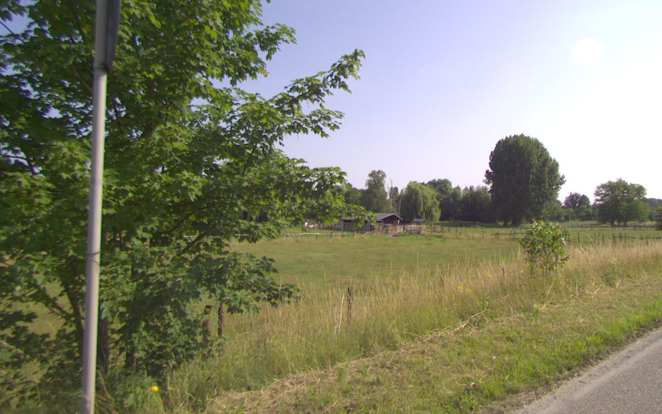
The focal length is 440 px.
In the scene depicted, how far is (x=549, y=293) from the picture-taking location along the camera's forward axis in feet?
28.0

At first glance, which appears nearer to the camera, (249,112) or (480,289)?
(249,112)

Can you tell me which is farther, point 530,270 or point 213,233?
point 530,270

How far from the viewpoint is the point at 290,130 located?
19.2ft

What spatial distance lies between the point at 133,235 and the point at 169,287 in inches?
703

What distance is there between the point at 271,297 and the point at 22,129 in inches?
531

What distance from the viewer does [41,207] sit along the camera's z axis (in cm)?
354

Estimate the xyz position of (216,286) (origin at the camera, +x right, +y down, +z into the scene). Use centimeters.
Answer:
(-553, 370, 2122)

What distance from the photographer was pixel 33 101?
457 cm

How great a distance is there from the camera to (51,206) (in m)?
3.62

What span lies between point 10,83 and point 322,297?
43.2 feet

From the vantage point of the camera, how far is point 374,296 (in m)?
17.1

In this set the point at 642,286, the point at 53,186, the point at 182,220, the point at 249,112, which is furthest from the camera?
the point at 642,286

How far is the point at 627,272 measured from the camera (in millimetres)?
12584

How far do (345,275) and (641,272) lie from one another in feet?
50.8

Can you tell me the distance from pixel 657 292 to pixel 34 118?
10.8m

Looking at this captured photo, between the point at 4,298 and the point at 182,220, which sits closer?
the point at 4,298

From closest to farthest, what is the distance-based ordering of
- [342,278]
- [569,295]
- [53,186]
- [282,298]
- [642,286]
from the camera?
1. [53,186]
2. [569,295]
3. [642,286]
4. [282,298]
5. [342,278]

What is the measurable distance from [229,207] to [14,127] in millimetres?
2315

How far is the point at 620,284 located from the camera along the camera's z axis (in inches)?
427

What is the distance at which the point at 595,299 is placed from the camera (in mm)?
8538

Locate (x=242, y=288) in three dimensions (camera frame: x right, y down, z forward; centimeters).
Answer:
(-416, 370, 2066)

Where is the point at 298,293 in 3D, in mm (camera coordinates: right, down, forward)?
(-1367, 3560, 18759)
